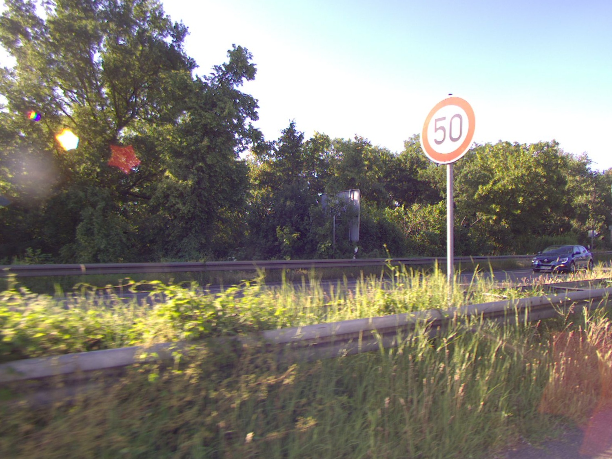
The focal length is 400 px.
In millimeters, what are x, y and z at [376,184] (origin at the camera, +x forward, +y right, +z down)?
(46557, 8075, -4988)

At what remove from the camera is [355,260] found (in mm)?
17662

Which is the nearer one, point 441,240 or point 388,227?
point 388,227

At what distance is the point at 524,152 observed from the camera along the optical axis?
96.6 ft

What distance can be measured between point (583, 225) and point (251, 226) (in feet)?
119

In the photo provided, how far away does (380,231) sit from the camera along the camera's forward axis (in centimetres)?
2267

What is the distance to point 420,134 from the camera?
4.99 metres

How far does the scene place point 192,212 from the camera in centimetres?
2017

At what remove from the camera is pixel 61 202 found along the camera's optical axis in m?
20.5

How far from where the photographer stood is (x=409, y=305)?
404 cm

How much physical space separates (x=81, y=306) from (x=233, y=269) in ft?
22.3

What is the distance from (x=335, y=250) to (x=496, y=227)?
1717 cm

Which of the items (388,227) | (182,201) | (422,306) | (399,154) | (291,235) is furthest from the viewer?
(399,154)

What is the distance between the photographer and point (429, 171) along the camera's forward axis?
55.1 m

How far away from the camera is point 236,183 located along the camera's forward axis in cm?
2182

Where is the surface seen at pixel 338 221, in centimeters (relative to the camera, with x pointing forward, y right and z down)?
(1789, 143, -35)

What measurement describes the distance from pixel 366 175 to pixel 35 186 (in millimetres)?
36258

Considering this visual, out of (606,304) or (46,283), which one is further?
(46,283)

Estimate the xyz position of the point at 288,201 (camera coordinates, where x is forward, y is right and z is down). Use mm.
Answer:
(18742, -835, -1253)

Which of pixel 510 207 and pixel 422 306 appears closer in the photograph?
pixel 422 306

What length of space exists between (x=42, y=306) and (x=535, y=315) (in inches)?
364

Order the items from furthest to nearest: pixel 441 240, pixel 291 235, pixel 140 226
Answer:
pixel 441 240
pixel 140 226
pixel 291 235

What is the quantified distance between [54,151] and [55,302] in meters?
17.5
